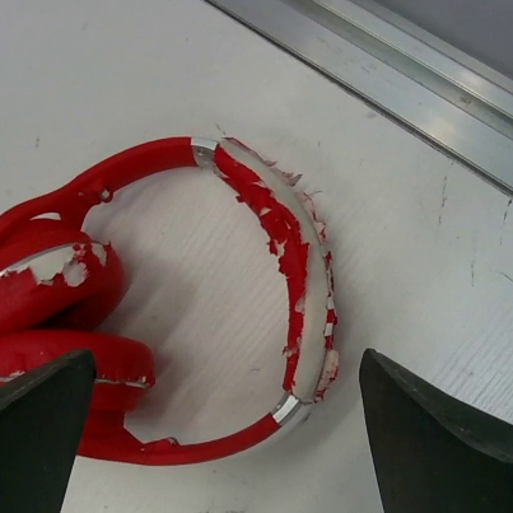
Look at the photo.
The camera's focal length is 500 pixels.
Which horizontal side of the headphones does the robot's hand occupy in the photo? right
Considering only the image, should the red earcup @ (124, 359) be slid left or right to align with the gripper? right
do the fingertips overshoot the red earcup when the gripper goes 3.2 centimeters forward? no
